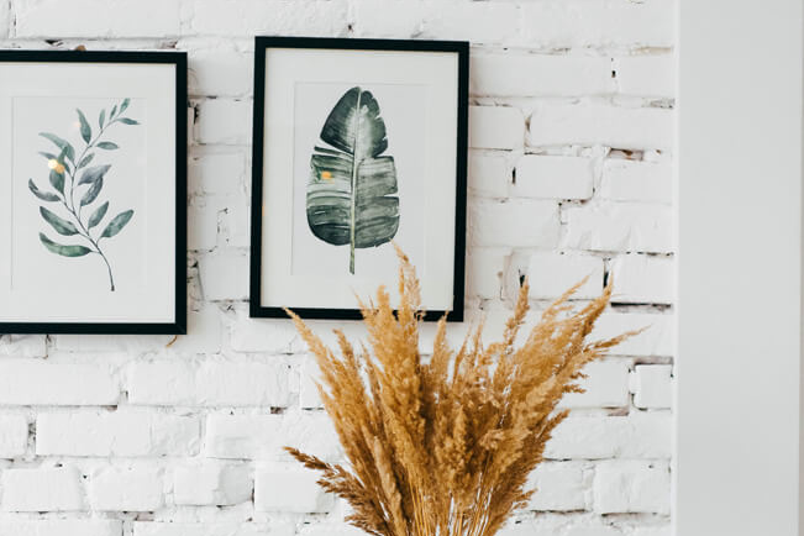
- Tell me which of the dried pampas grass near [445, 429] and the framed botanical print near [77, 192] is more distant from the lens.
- I'd go with the framed botanical print.
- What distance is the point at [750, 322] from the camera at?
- Roughly 244.6 cm.
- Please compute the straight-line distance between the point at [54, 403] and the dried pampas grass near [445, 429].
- About 68.6 cm, straight-line.
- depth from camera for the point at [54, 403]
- Roughly 246.8 cm from the viewpoint.
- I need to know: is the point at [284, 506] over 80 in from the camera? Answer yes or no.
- Yes.
